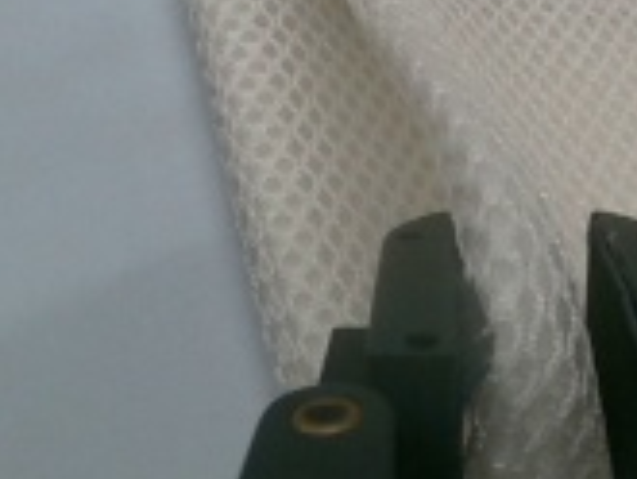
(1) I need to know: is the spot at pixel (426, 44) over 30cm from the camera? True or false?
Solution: False
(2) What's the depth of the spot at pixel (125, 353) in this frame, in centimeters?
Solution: 13.4cm
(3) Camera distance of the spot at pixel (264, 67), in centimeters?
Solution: 13.4cm
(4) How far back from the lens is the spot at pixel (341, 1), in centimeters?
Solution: 14.6cm
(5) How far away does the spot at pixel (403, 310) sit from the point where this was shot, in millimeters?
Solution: 82mm
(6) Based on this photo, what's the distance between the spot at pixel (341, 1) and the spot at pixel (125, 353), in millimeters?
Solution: 69mm
